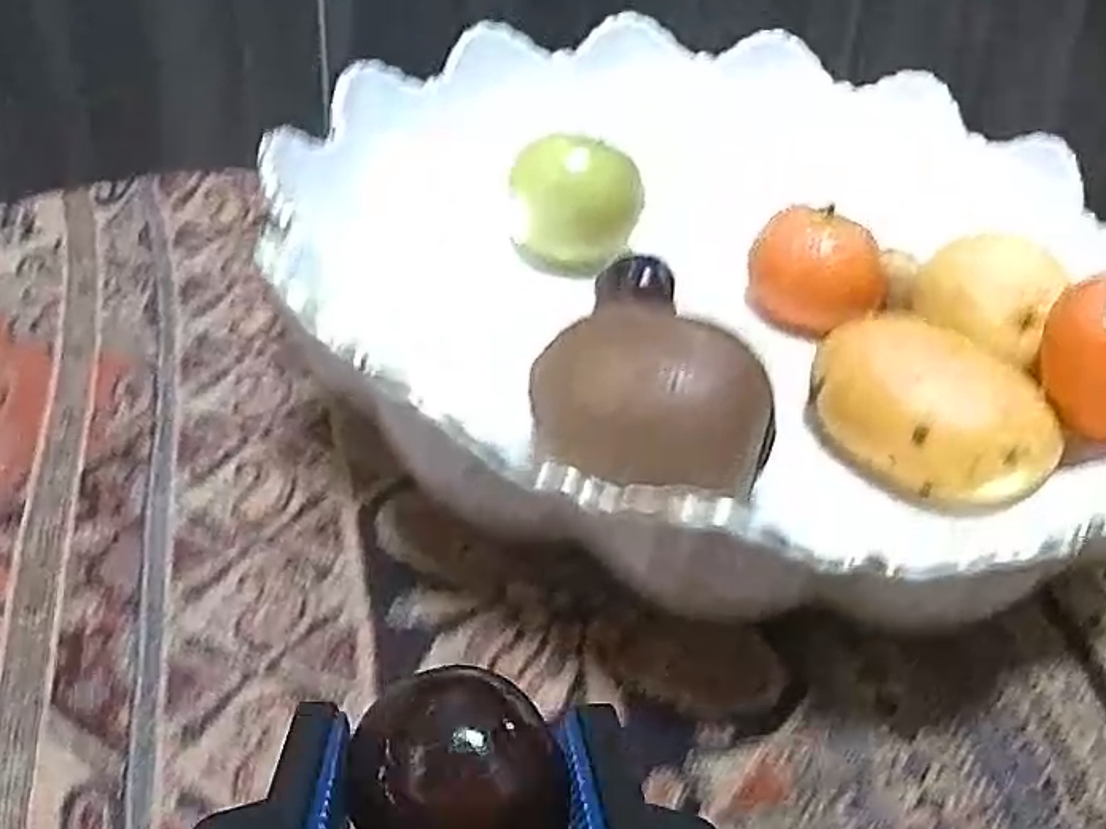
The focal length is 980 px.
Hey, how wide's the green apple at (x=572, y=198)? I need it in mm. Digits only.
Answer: 42
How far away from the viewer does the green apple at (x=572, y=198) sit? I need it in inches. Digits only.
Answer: 12.1
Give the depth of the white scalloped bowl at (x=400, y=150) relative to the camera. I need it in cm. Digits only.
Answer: 31.9
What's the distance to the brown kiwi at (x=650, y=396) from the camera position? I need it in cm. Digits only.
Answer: 21.6
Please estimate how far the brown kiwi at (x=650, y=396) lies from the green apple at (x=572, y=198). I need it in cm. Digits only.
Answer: 11.8
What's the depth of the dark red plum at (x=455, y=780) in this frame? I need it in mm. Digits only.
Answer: 106
